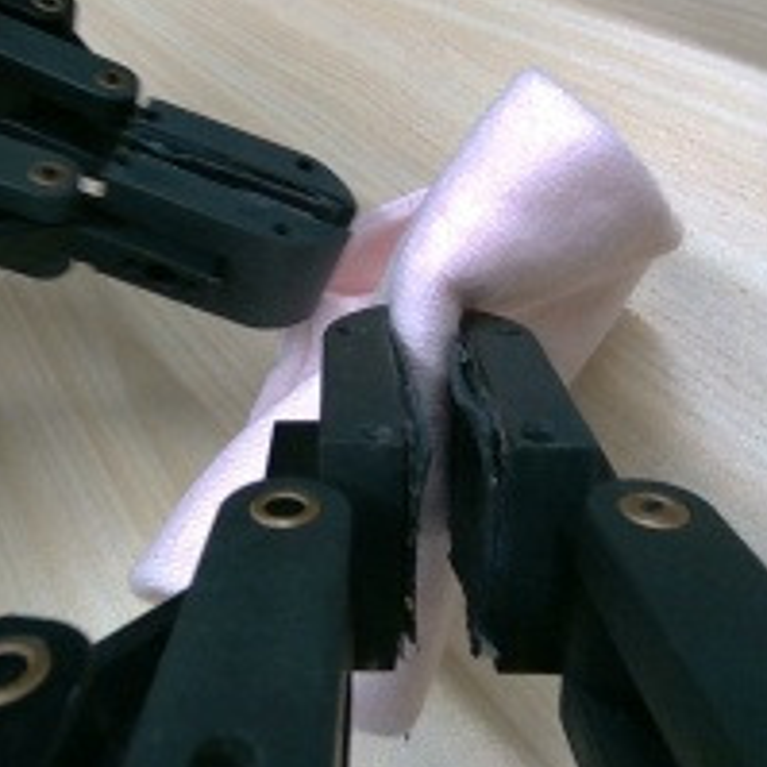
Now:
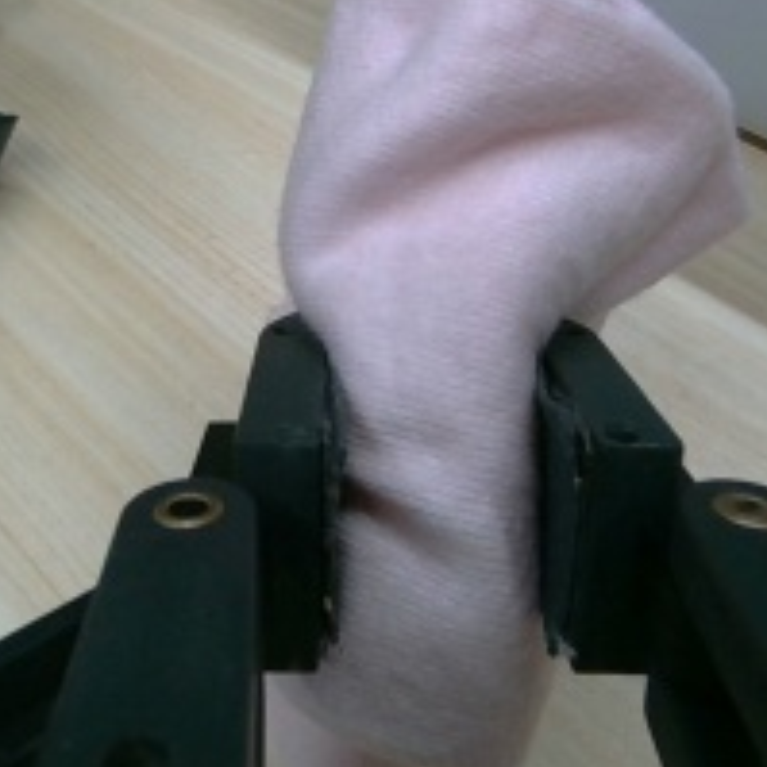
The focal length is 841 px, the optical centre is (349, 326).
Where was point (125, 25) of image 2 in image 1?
[422, 7]
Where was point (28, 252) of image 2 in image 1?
hidden
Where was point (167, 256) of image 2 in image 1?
hidden
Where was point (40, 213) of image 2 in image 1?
hidden
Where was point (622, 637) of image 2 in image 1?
on the gripper
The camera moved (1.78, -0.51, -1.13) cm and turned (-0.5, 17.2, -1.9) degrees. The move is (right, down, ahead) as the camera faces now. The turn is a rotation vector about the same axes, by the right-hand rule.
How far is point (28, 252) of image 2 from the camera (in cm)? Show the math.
Same point in image 1: hidden, so can't triangulate
Estimated depth ~ 19.8 cm
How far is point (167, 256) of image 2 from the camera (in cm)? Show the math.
Same point in image 1: hidden, so can't triangulate
Estimated depth ~ 19.3 cm
